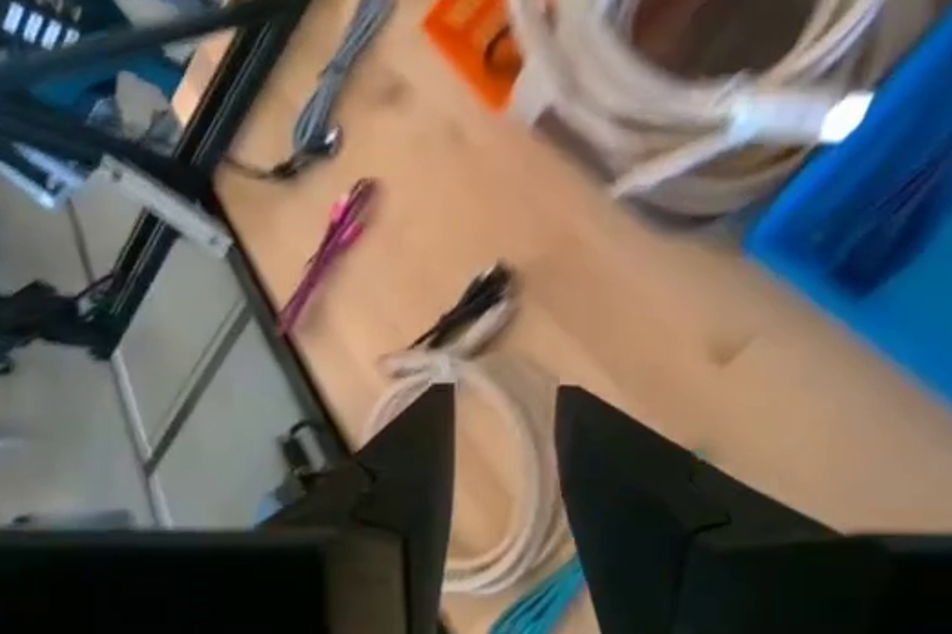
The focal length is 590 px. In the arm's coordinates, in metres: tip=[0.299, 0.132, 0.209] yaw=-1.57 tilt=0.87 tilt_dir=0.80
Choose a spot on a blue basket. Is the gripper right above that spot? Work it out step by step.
Blue basket: pixel (898, 230)
Spot straight below the gripper: (788, 421)
Offset right in the image: about 0.052 m
Offset up in the image: about 0.082 m
Image right, in the arm's axes = (cos(yaw), sin(yaw)) = (cos(-1.57), sin(-1.57)) = (0.001, -1.000)
Image up, in the arm's axes = (-sin(yaw), cos(yaw)) = (1.000, 0.001)
Move = offset right * image right + offset up * image up = 0.052 * (0.001, -1.000) + 0.082 * (1.000, 0.001) = (0.082, -0.052) m
New position = tip + move = (0.299, 0.132) + (0.082, -0.052) = (0.381, 0.080) m
Distance to move = sqrt(0.082^2 + (-0.052)^2) = 0.097 m
Lined up (within 0.02 m)? 0.097 >= 0.02, so no
